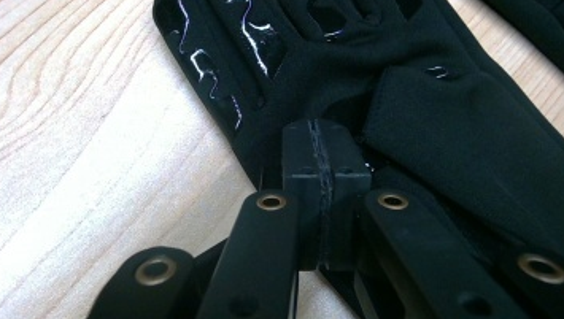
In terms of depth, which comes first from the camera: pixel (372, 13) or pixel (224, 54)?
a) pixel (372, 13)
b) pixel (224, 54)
b
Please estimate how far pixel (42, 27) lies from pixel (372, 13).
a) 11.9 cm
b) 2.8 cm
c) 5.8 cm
a
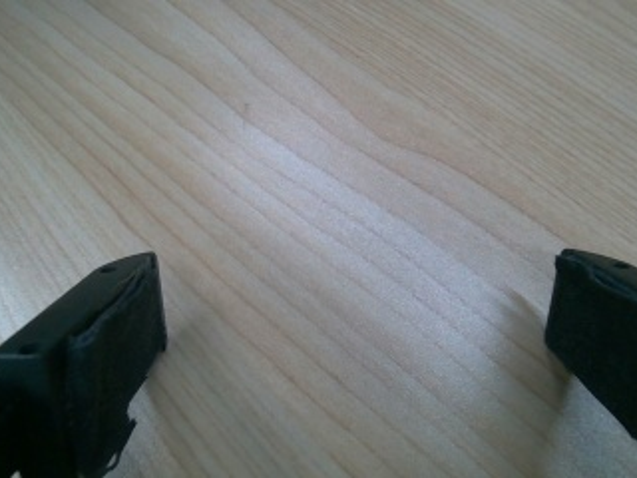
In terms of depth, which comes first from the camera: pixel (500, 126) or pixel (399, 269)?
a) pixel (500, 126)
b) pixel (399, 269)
b
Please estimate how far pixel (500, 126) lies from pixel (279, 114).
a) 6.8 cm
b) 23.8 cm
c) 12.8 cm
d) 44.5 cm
a
